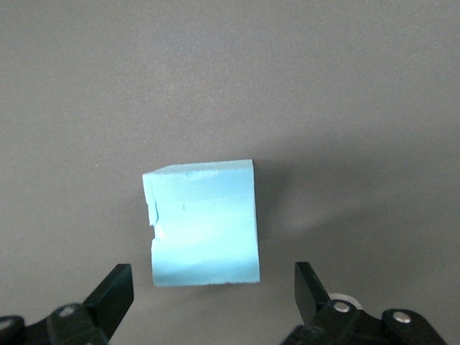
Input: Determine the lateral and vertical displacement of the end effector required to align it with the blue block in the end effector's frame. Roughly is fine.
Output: 0.00 m left / 0.05 m up
